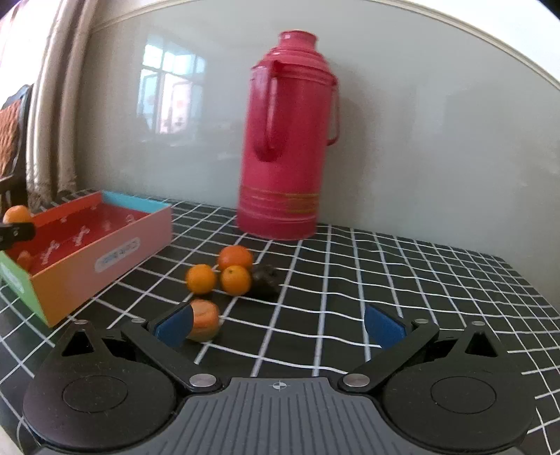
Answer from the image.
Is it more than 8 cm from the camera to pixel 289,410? no
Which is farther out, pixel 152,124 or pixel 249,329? pixel 152,124
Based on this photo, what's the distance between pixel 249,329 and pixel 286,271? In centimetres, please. around 12.3 cm
